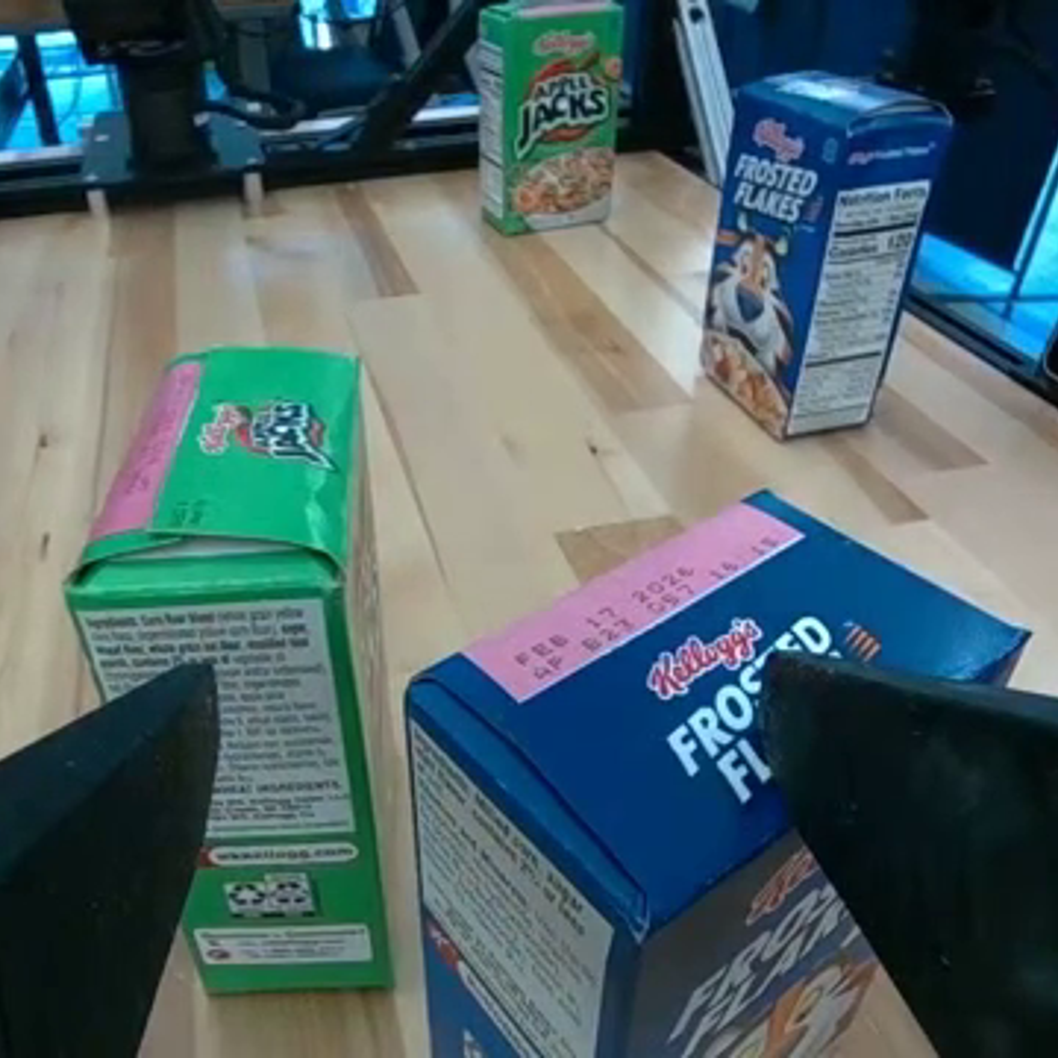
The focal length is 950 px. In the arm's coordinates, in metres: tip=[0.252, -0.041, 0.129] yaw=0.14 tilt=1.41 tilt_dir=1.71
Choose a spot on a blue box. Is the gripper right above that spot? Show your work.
Blue box: at (712, 765)
Spot straight below the gripper: (484, 725)
Error right in the image ≈ 0.024 m
Error up in the image ≈ -0.007 m
Image right, in the arm's axes = (cos(yaw), sin(yaw)) = (cos(0.14), sin(0.14)) = (0.990, 0.140)
Image up, in the arm's axes = (-sin(yaw), cos(yaw)) = (-0.140, 0.990)
Move = error right × image right + error up × image up = 0.024 × (0.990, 0.140) + (-0.007) × (-0.140, 0.990) = (0.025, -0.004) m
Goal = tip + move = (0.252, -0.041) + (0.025, -0.004) = (0.277, -0.045) m
Distance to move = √(0.025² + (-0.004)²) = 0.025 m
Lined up (within 0.02 m)? 0.025 ≥ 0.02, so no
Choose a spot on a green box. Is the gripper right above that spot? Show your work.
Green box: at (233, 650)
Spot straight below the gripper: (484, 725)
Error right in the image ≈ -0.037 m
Error up in the image ≈ 0.037 m
Image right, in the arm's axes = (cos(yaw), sin(yaw)) = (cos(0.14), sin(0.14)) = (0.990, 0.140)
Image up, in the arm's axes = (-sin(yaw), cos(yaw)) = (-0.140, 0.990)
Move = error right × image right + error up × image up = -0.037 × (0.990, 0.140) + 0.037 × (-0.140, 0.990) = (-0.042, 0.031) m
Goal = tip + move = (0.252, -0.041) + (-0.042, 0.031) = (0.210, -0.010) m
Distance to move = √((-0.042)² + 0.031²) = 0.052 m
Lined up (within 0.02 m)? 0.052 ≥ 0.02, so no
